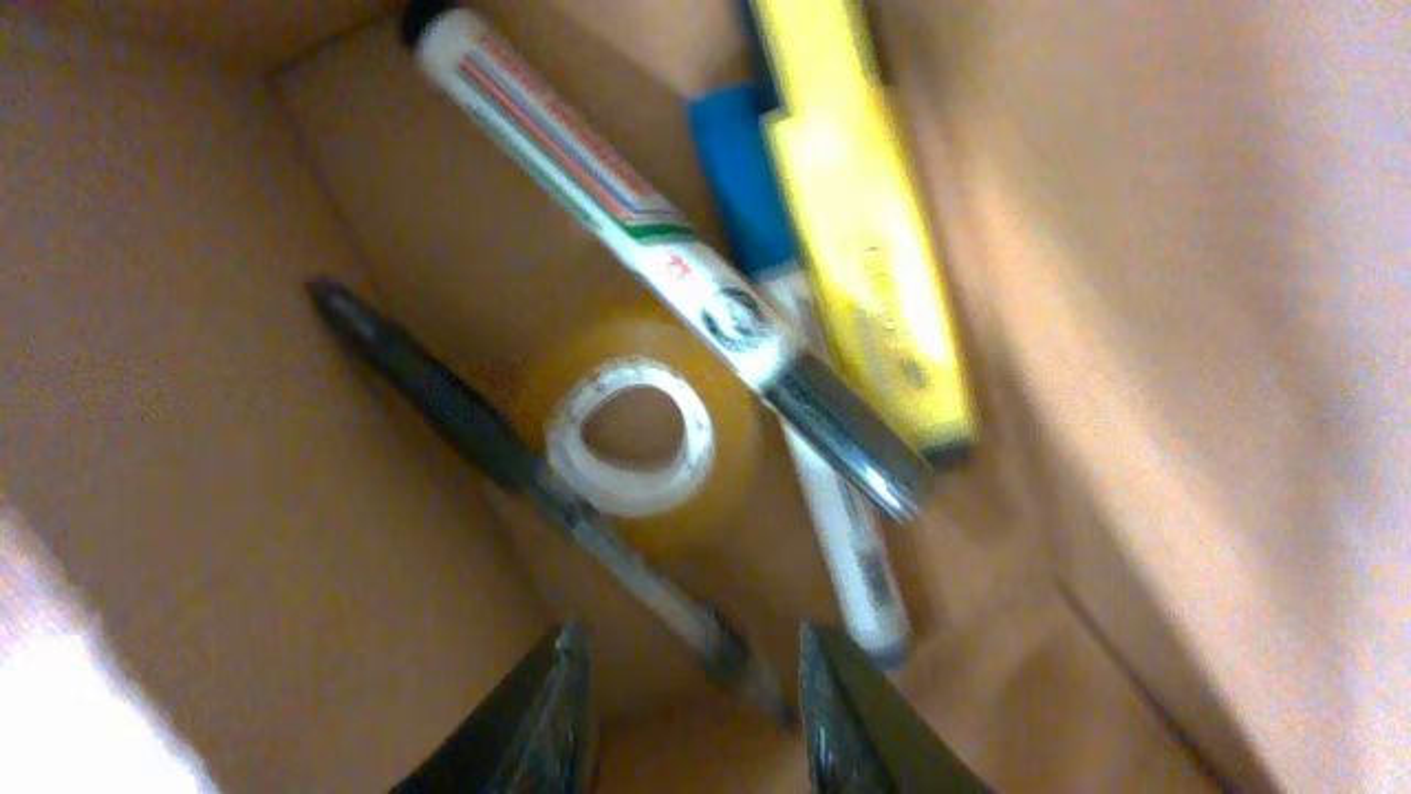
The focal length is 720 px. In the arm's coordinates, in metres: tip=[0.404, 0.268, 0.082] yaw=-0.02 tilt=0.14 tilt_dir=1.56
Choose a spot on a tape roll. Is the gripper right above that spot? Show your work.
Tape roll: pixel (669, 497)
Going straight down, the gripper lands at: (701, 444)
Gap right in the image ≈ -0.008 m
Gap up in the image ≈ -0.014 m
Image right, in the arm's axes = (cos(yaw), sin(yaw)) = (cos(-0.02), sin(-0.02)) = (1.000, -0.020)
Image up, in the arm's axes = (-sin(yaw), cos(yaw)) = (0.020, 1.000)
Move = gap right × image right + gap up × image up = -0.008 × (1.000, -0.020) + (-0.014) × (0.020, 1.000) = (-0.008, -0.014) m
Target = tip + move = (0.404, 0.268) + (-0.008, -0.014) = (0.396, 0.254) m
Length of the move = √((-0.008)² + (-0.014)²) = 0.016 m
Lined up (within 0.02 m)? 0.016 < 0.02, so yes
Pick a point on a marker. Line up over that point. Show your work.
Marker: pixel (468, 58)
Going straight down, the gripper lands at: (701, 444)
Gap right in the image ≈ -0.047 m
Gap up in the image ≈ 0.084 m
Image right, in the arm's axes = (cos(yaw), sin(yaw)) = (cos(-0.02), sin(-0.02)) = (1.000, -0.020)
Image up, in the arm's axes = (-sin(yaw), cos(yaw)) = (0.020, 1.000)
Move = gap right × image right + gap up × image up = -0.047 × (1.000, -0.020) + 0.084 × (0.020, 1.000) = (-0.045, 0.085) m
Target = tip + move = (0.404, 0.268) + (-0.045, 0.085) = (0.359, 0.353) m
Length of the move = √((-0.045)² + 0.085²) = 0.096 m
Already lined up (within 0.02 m)? 0.096 ≥ 0.02, so no
